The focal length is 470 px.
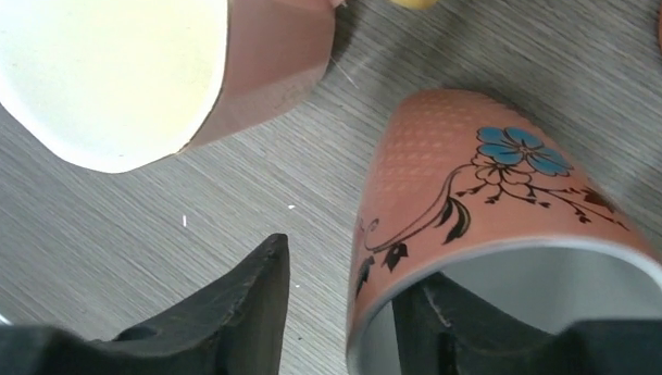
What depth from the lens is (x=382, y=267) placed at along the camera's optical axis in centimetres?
11.2

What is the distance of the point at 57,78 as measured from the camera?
13.8 centimetres

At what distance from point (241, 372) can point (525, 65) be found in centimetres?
16.4

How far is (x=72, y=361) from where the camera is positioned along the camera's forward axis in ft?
0.122

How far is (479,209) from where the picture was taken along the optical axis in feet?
0.357

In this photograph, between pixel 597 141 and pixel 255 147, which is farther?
pixel 255 147

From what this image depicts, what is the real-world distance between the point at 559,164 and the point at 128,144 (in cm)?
11.8

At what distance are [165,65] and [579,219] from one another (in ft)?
0.351

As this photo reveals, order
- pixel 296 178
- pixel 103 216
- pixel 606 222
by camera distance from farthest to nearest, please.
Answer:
pixel 103 216 → pixel 296 178 → pixel 606 222

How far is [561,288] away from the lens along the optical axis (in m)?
0.148

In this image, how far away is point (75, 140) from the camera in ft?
0.442

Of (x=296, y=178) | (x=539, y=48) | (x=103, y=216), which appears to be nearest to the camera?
(x=539, y=48)

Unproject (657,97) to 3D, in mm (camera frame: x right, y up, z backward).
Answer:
(125, 35, -174)

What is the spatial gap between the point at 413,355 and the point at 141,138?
3.52 inches

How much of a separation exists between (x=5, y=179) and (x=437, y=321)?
0.332 meters

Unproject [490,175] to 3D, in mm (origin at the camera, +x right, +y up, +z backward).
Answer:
(41, 3, -120)

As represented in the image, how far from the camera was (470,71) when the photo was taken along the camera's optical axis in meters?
0.195

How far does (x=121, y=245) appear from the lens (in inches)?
11.63

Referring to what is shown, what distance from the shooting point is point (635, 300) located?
0.122 meters

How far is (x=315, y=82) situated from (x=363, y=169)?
0.160 ft

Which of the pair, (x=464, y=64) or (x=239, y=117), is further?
(x=464, y=64)

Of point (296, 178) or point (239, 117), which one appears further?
point (296, 178)

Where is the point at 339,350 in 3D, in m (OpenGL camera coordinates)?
(0.005, -0.090, -0.260)
